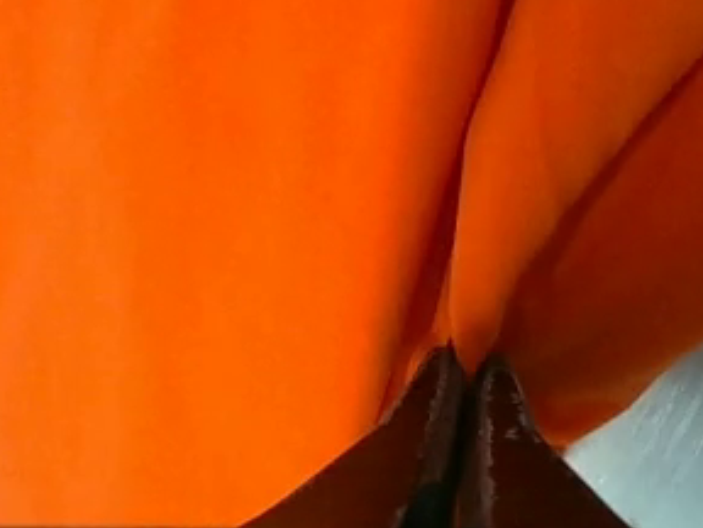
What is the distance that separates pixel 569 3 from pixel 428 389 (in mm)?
59

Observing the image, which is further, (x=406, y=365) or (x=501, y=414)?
(x=406, y=365)

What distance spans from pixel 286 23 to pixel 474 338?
63 millimetres

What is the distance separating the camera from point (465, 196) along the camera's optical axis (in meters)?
0.154

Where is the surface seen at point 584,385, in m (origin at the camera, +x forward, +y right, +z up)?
(0.148, 0.037, -0.019)

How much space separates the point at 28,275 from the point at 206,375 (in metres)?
0.051

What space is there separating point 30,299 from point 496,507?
0.554 feet

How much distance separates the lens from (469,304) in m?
0.148

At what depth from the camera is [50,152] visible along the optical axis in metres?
0.211

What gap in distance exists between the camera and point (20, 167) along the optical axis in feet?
0.717

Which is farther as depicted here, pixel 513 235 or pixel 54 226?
pixel 54 226

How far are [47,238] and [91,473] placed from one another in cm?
5.9

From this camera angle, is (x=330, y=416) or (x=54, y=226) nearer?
(x=330, y=416)

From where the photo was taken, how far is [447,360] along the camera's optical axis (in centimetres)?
13.7

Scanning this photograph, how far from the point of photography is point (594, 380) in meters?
0.148

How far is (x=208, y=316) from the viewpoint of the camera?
0.660ft

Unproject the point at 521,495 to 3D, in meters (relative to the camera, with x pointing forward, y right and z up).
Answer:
(0.088, 0.016, -0.022)

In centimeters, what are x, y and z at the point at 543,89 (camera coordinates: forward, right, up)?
(14.0, 2.9, 2.6)

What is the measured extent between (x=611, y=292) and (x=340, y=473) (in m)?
0.063

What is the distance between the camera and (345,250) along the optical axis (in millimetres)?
174

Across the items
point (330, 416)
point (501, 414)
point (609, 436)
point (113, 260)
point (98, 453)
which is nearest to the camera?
point (501, 414)

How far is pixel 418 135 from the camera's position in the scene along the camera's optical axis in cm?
15.6

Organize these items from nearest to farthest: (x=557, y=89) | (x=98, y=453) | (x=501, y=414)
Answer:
(x=501, y=414) → (x=557, y=89) → (x=98, y=453)
